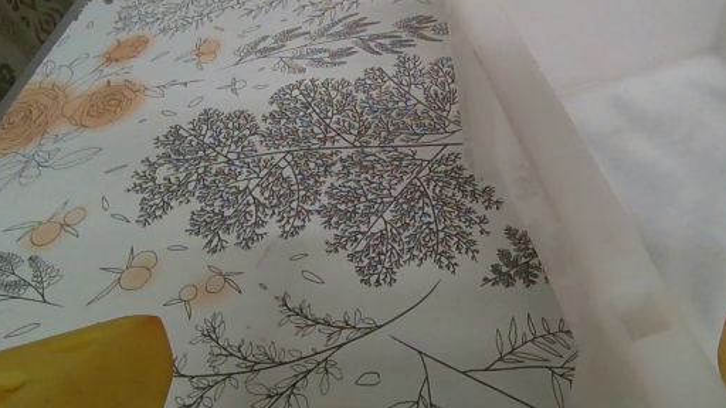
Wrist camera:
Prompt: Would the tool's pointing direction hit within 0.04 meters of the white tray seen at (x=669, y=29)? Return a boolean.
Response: False

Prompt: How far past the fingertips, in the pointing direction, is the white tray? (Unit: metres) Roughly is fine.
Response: 0.14

